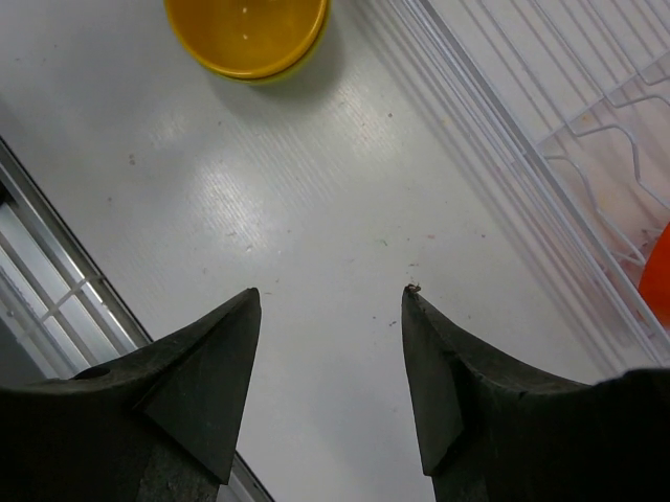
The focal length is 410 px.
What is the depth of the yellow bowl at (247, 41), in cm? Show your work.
True size ≈ 9.3 cm
Edges: (180, 41), (316, 41)
Size in pixels = 316 − 180 = 136 px
Distance = focal length × true size ÷ size in pixels = 410 × 9.3 ÷ 136 = 28.0 cm
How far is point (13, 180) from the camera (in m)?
0.36
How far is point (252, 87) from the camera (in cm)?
34.0
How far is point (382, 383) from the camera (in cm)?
34.7
